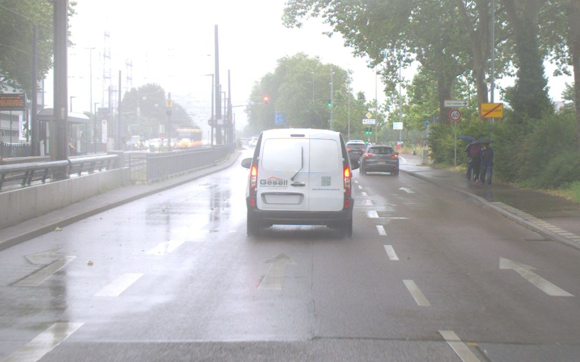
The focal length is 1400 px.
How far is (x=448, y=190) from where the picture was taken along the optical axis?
188 ft

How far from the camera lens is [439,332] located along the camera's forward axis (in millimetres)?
11238

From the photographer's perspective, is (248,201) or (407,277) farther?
(248,201)

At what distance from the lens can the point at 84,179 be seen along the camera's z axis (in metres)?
30.1

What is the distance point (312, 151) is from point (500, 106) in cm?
3601

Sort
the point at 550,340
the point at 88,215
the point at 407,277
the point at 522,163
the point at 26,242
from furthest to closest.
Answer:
the point at 522,163
the point at 88,215
the point at 26,242
the point at 407,277
the point at 550,340

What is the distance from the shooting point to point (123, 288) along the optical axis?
14.4 m

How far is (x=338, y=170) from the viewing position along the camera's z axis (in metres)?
21.9

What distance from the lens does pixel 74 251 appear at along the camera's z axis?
18540 mm

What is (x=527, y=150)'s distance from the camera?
47945mm

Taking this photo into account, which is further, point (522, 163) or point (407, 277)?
point (522, 163)

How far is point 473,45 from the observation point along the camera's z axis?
216 feet

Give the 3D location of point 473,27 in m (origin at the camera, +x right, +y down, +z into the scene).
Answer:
(8.65, -7.17, 65.59)

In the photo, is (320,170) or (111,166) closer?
(320,170)

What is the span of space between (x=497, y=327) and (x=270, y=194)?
10.4 metres

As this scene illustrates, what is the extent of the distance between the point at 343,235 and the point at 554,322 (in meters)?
10.3

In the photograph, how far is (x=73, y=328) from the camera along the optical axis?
11101mm

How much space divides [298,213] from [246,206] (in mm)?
825

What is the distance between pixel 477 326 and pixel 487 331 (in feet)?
0.90

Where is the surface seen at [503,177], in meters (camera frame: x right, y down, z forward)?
(7.54, -0.11, 49.15)

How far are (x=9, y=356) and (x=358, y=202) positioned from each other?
12547 millimetres

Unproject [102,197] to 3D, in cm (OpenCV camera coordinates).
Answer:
(-433, 39, 3239)

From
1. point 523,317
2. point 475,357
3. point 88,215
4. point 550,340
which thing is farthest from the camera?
point 88,215
